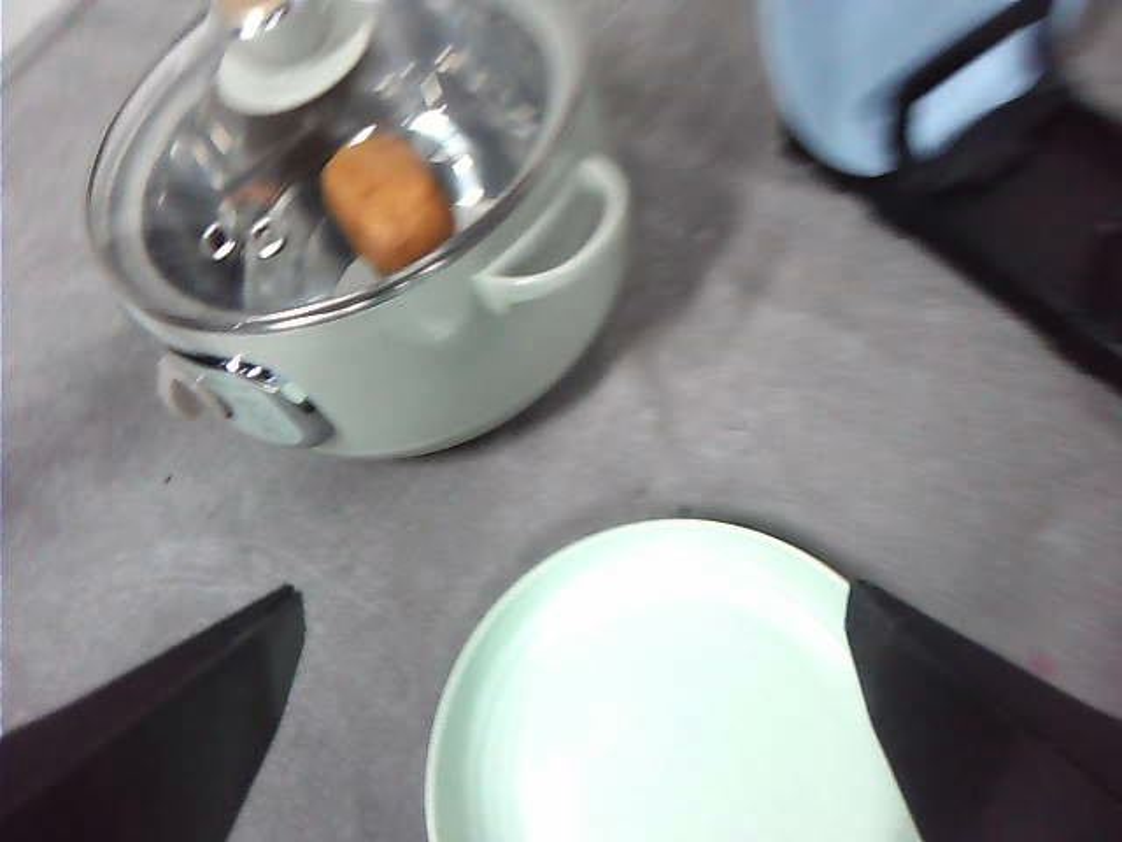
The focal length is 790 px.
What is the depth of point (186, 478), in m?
0.459
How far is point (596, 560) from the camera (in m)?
0.360
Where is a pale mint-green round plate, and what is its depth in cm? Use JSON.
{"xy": [656, 692], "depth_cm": 33.8}
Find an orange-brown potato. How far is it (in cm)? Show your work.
Location: (383, 193)
Opposite edges: (341, 227), (431, 173)
Size in pixels = sqrt((431 - 341)**2 + (227 - 173)**2) = 105 px
Physical size ~ 5.4 cm
Distance = focal length * physical size / size in pixels = 790 * 5.4 / 105 = 40.6 cm
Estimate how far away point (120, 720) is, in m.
0.082
